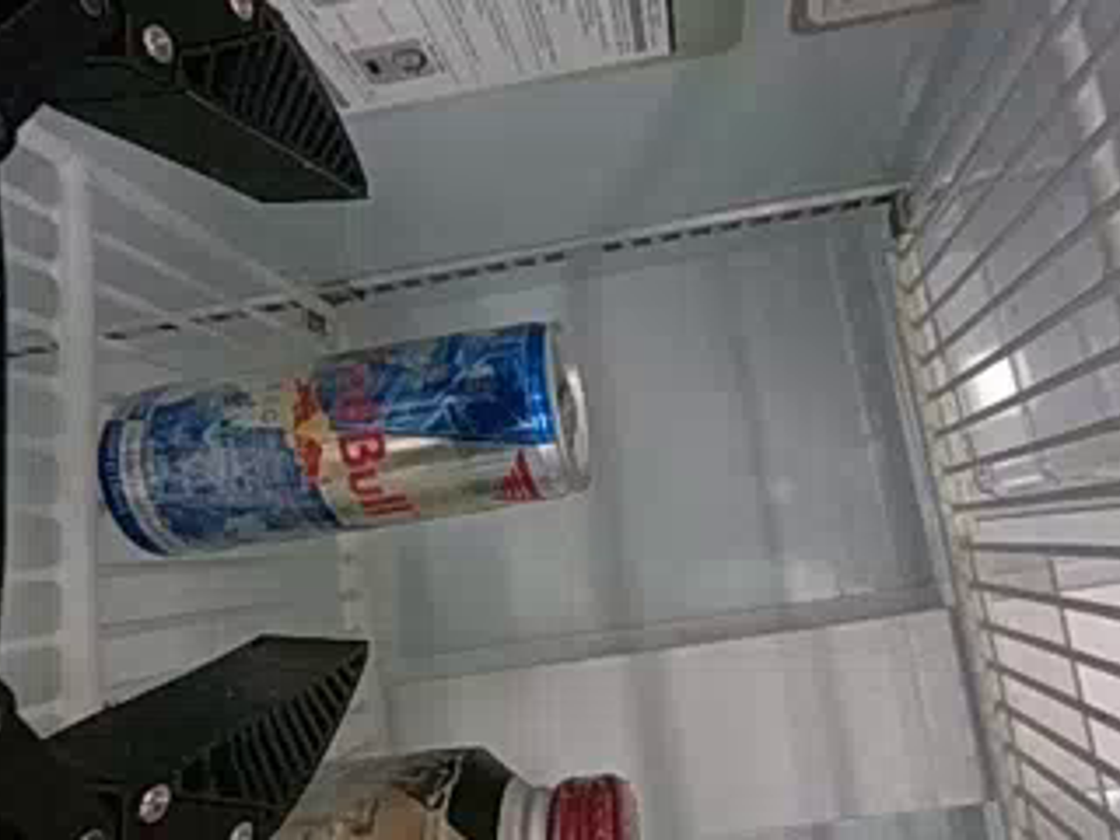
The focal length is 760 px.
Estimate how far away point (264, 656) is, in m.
0.16
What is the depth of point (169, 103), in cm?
12.0
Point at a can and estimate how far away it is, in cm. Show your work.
Position in the image: (425, 428)
Opposite edges: (328, 359), (356, 528)
Size in the image = √((356 − 328)² + (528 − 359)²) = 171 px
Physical size ≈ 4.9 cm
Depth = focal length × physical size / size in the image = 760 × 4.9 / 171 = 21.8 cm
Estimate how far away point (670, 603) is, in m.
0.37
